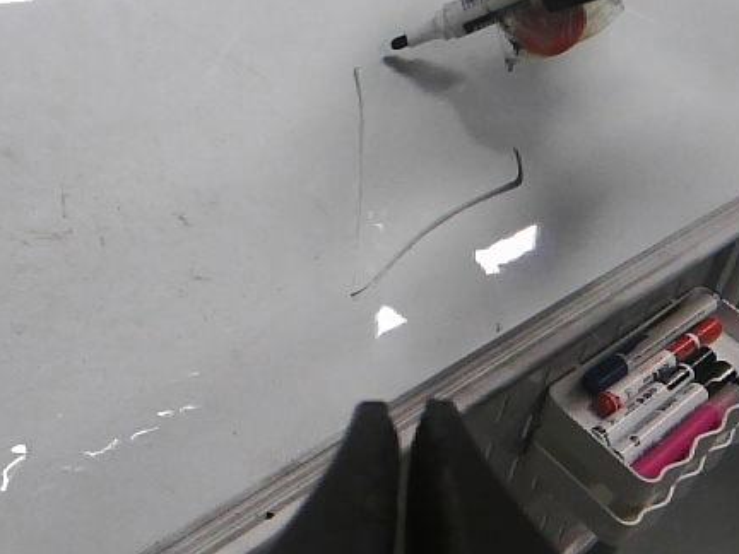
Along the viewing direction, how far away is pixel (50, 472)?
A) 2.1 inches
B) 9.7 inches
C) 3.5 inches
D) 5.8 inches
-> B
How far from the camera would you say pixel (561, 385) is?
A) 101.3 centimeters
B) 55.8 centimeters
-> B
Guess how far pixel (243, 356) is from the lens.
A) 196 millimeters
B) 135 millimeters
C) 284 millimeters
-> C
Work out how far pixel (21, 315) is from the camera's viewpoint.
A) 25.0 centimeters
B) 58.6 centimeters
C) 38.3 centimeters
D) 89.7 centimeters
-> A
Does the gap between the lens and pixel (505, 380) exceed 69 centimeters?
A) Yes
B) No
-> B
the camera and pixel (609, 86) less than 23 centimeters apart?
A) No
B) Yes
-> A
